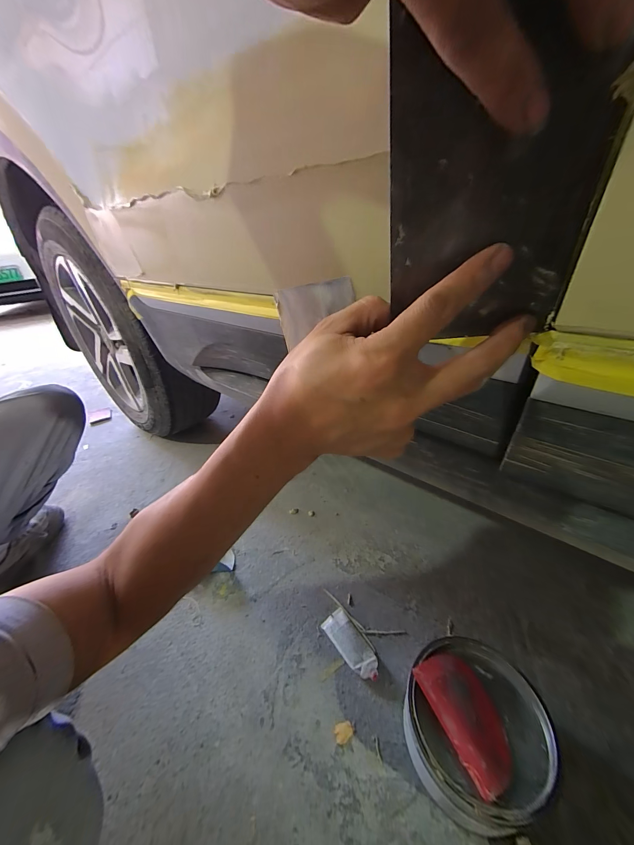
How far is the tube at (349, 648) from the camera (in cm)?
48.4
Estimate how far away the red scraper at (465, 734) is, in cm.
34.1
